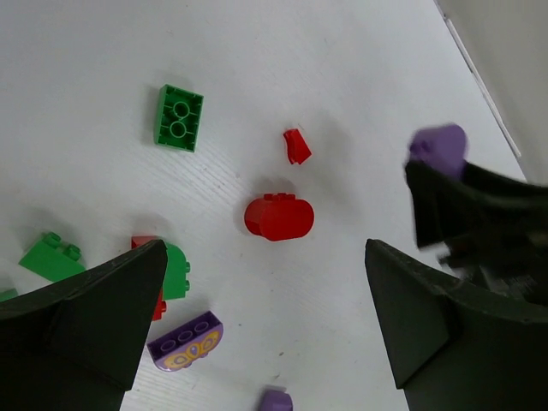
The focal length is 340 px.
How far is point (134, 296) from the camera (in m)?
0.119
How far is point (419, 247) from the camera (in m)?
0.290
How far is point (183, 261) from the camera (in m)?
0.274
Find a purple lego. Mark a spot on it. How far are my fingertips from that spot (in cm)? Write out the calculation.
Where the fingertips would meet: pixel (263, 246), depth ≈ 14.9 cm
Purple lego: pixel (191, 342), depth ≈ 28.6 cm
Forward = object depth - fingertip depth = 28.6 - 14.9 = 13.7 cm
Right of the fingertips ≈ -6.7 cm
Down from the fingertips ≈ 9.7 cm
Total distance = sqrt(forward^2 + right^2 + down^2) = sqrt(13.7^2 + (-6.7)^2 + 9.7^2) = 18.1 cm
